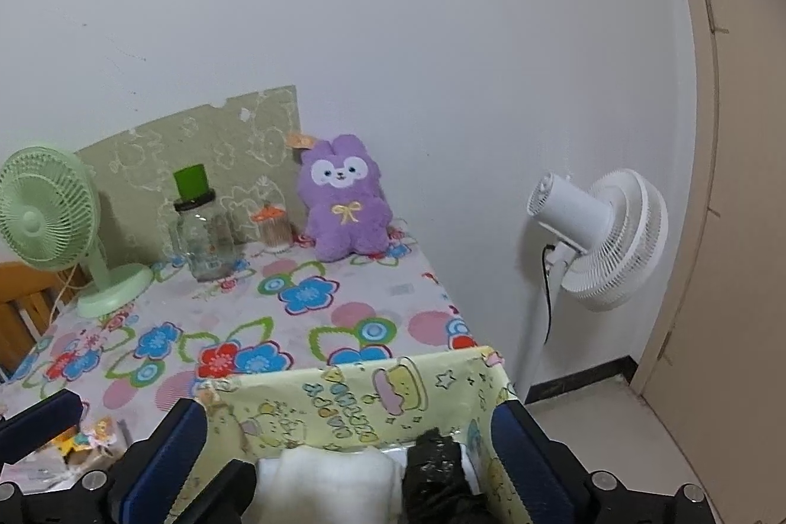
Question: would the purple plush rabbit located at column 349, row 212 be more than 0.2 metres across
Answer: Nope

